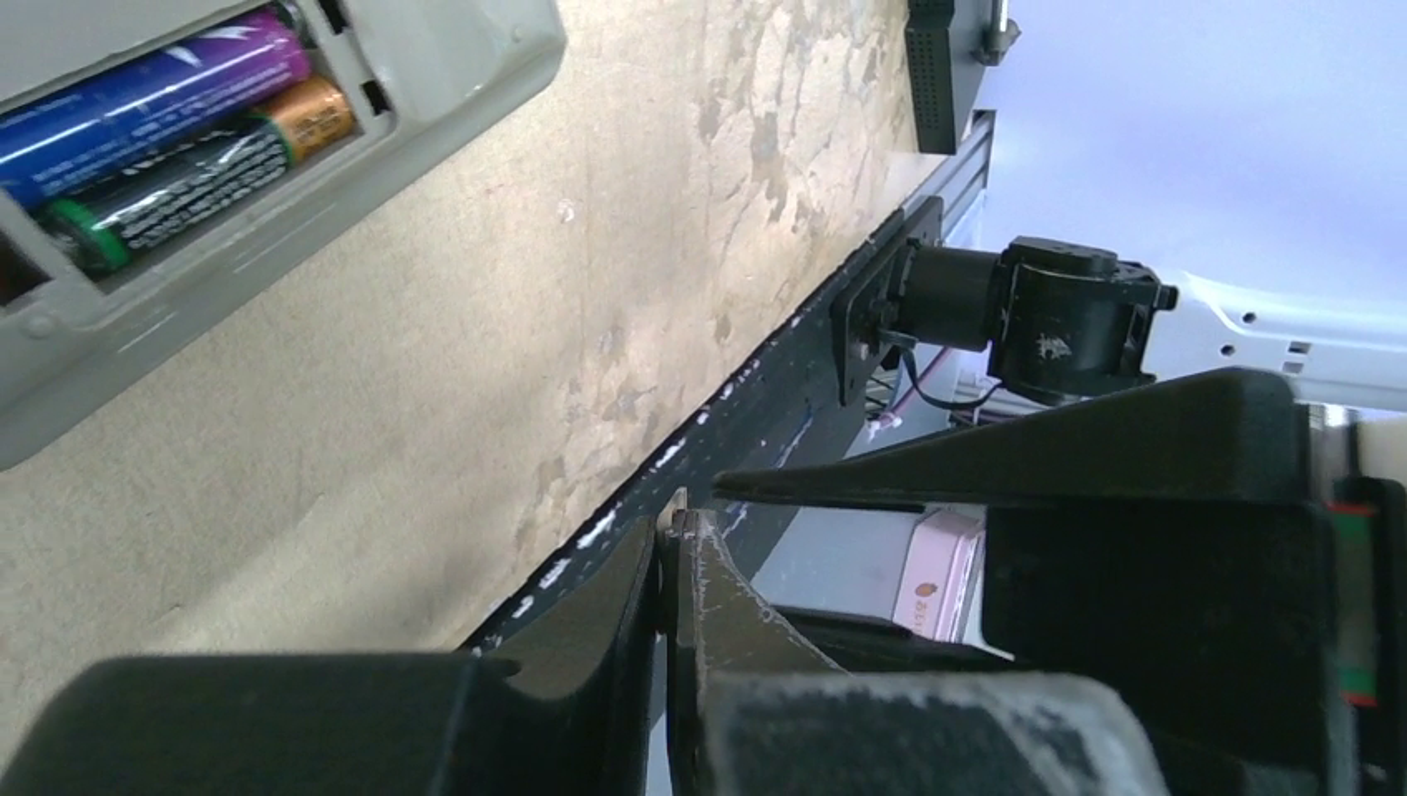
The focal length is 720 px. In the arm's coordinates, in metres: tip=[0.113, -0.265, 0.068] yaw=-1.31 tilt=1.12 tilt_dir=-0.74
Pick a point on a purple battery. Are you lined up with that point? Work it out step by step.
Purple battery: at (100, 125)
Spot straight below the gripper: (460, 457)
Gap right in the image ~ -0.069 m
Gap up in the image ~ 0.075 m
Image right, in the arm's axes = (cos(yaw), sin(yaw)) = (cos(-1.31), sin(-1.31)) = (0.258, -0.966)
Image up, in the arm's axes = (-sin(yaw), cos(yaw)) = (0.966, 0.258)
Move = gap right * image right + gap up * image up = -0.069 * (0.258, -0.966) + 0.075 * (0.966, 0.258) = (0.055, 0.086) m
Goal = tip + move = (0.113, -0.265) + (0.055, 0.086) = (0.168, -0.179) m
Length of the move = sqrt(0.055**2 + 0.086**2) = 0.102 m
Lined up (within 0.02 m)? 0.102 >= 0.02, so no
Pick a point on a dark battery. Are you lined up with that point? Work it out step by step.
Dark battery: at (110, 223)
Spot straight below the gripper: (460, 457)
Gap right in the image ~ -0.071 m
Gap up in the image ~ 0.064 m
Image right, in the arm's axes = (cos(yaw), sin(yaw)) = (cos(-1.31), sin(-1.31)) = (0.258, -0.966)
Image up, in the arm's axes = (-sin(yaw), cos(yaw)) = (0.966, 0.258)
Move = gap right * image right + gap up * image up = -0.071 * (0.258, -0.966) + 0.064 * (0.966, 0.258) = (0.044, 0.085) m
Goal = tip + move = (0.113, -0.265) + (0.044, 0.085) = (0.157, -0.180) m
Length of the move = sqrt(0.044**2 + 0.085**2) = 0.096 m
Lined up (within 0.02 m)? 0.096 >= 0.02, so no
